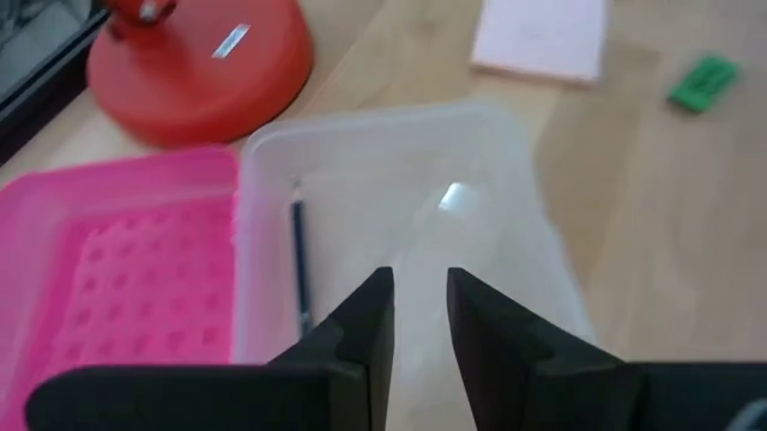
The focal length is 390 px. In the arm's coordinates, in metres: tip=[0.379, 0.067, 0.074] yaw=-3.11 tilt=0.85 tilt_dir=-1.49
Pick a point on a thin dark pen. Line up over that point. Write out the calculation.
Thin dark pen: pixel (297, 259)
Going straight down, the gripper lands at: (420, 341)
Offset right in the image ~ -0.059 m
Offset up in the image ~ 0.040 m
Image right, in the arm's axes = (cos(yaw), sin(yaw)) = (cos(-3.11), sin(-3.11)) = (-1.000, -0.032)
Image up, in the arm's axes = (-sin(yaw), cos(yaw)) = (0.032, -1.000)
Move = offset right * image right + offset up * image up = -0.059 * (-1.000, -0.032) + 0.040 * (0.032, -1.000) = (0.060, -0.038) m
New position = tip + move = (0.379, 0.067) + (0.060, -0.038) = (0.439, 0.029) m
Distance to move = sqrt(0.060**2 + (-0.038)**2) = 0.071 m
Lined up to begin with (within 0.02 m)? 0.071 >= 0.02, so no
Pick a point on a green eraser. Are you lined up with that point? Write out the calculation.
Green eraser: pixel (702, 83)
Going straight down, the gripper lands at: (420, 341)
Offset right in the image ~ 0.167 m
Offset up in the image ~ 0.137 m
Image right, in the arm's axes = (cos(yaw), sin(yaw)) = (cos(-3.11), sin(-3.11)) = (-1.000, -0.032)
Image up, in the arm's axes = (-sin(yaw), cos(yaw)) = (0.032, -1.000)
Move = offset right * image right + offset up * image up = 0.167 * (-1.000, -0.032) + 0.137 * (0.032, -1.000) = (-0.163, -0.142) m
New position = tip + move = (0.379, 0.067) + (-0.163, -0.142) = (0.216, -0.075) m
Distance to move = sqrt((-0.163)**2 + (-0.142)**2) = 0.216 m
Lined up (within 0.02 m)? 0.216 >= 0.02, so no
